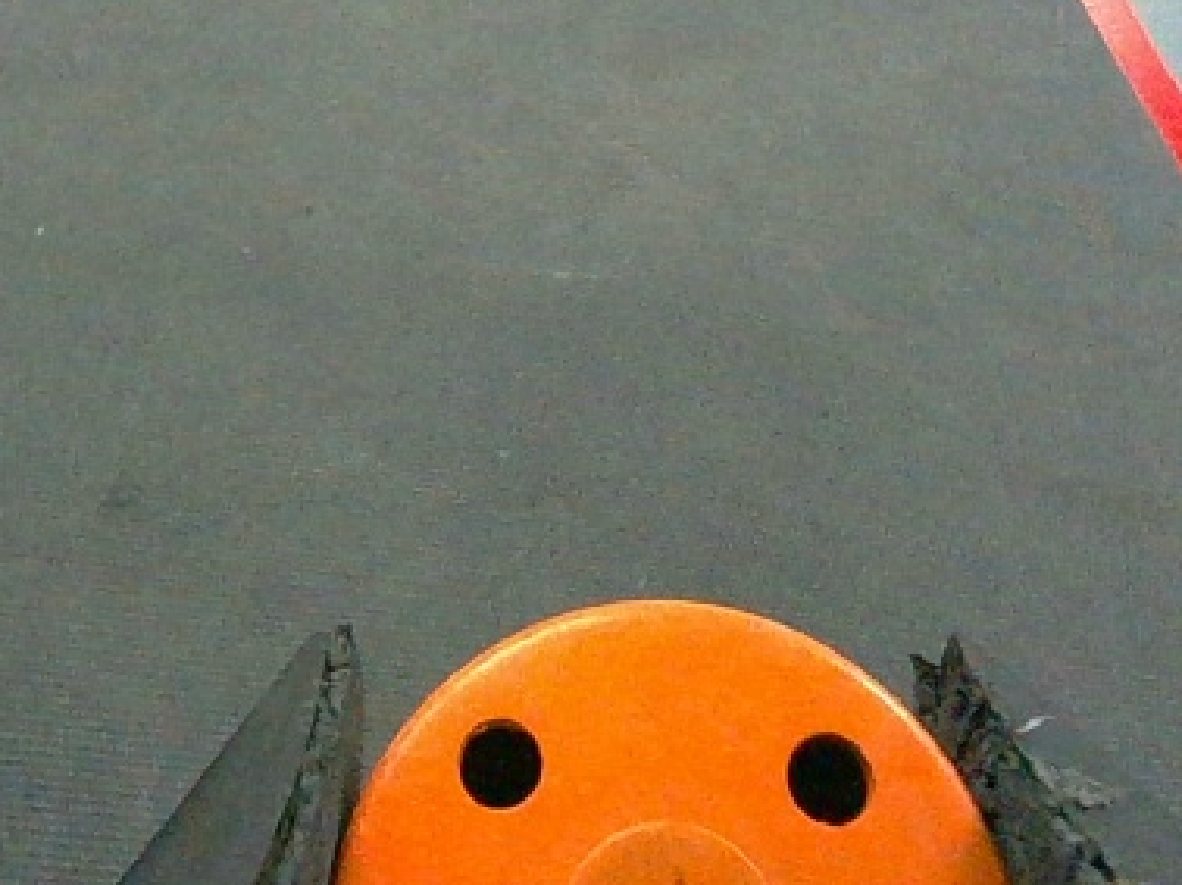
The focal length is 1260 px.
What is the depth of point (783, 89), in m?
0.532
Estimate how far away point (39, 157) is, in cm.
42.4
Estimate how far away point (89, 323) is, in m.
0.370
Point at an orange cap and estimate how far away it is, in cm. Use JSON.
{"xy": [658, 836], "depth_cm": 7.9}
